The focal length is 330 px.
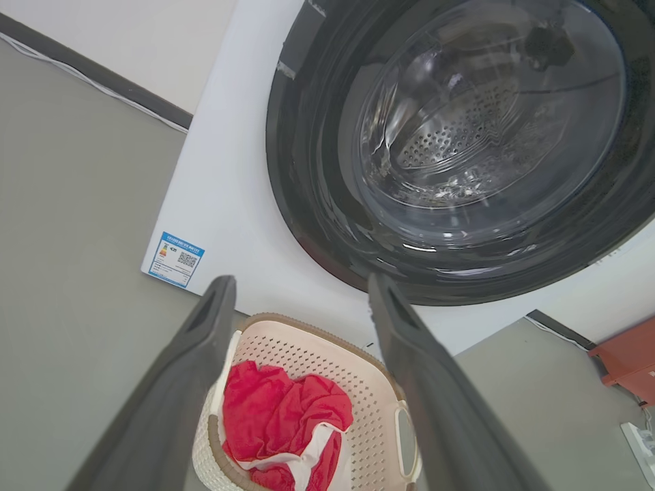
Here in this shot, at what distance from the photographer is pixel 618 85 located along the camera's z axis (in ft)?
1.255

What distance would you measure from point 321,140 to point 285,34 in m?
0.123

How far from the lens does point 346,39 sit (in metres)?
0.364

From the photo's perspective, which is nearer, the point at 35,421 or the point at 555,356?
the point at 35,421

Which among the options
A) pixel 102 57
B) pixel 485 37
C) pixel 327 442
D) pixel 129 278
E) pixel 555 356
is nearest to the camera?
pixel 485 37

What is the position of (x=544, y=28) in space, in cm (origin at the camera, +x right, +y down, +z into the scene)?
(22.8, -22.8, 36.5)

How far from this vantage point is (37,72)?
763 millimetres

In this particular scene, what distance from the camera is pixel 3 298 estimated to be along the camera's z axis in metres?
0.464

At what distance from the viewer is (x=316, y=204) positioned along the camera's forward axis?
49.0 centimetres

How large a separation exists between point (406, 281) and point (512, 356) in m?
0.981

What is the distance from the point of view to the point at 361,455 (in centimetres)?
55.4

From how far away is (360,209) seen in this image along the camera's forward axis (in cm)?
50.7

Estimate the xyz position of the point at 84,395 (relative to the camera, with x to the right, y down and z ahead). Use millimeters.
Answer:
(-345, 214, 445)

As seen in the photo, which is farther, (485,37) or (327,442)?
(327,442)

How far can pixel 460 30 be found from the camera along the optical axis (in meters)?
0.383

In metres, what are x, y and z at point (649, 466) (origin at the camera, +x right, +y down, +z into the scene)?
(1.286, 0.881, 1.304)

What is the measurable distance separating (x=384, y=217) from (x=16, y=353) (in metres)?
0.564

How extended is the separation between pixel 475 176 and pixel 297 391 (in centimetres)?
45.2

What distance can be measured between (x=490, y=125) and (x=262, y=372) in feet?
1.736

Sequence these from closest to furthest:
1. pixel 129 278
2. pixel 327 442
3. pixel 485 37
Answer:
pixel 485 37
pixel 327 442
pixel 129 278

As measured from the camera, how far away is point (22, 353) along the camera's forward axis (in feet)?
1.420

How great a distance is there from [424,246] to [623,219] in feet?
0.847

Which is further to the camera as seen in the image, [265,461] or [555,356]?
[555,356]
